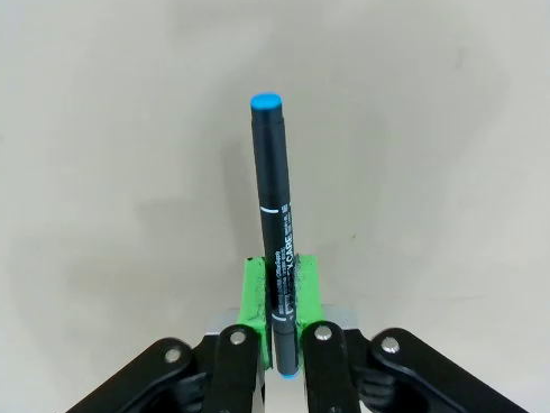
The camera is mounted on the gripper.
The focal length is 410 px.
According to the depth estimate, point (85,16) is 15.2 cm from the camera.
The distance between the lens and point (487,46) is 14.4 cm.
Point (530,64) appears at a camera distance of 14.4 cm.
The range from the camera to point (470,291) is 18.8 cm.
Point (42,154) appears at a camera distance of 18.0 cm.
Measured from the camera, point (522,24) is 13.8 cm away.
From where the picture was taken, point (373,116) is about 16.2 cm away.
